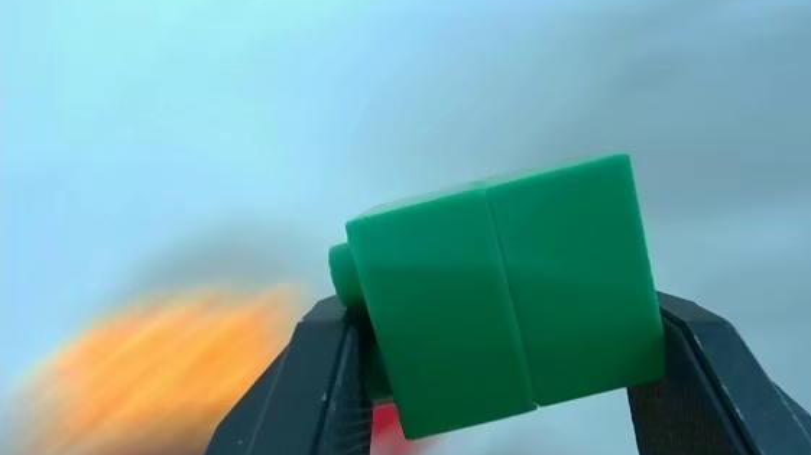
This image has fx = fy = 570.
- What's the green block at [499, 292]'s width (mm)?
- 39 millimeters, roughly.
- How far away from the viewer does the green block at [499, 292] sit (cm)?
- Maybe 7.9 centimeters.
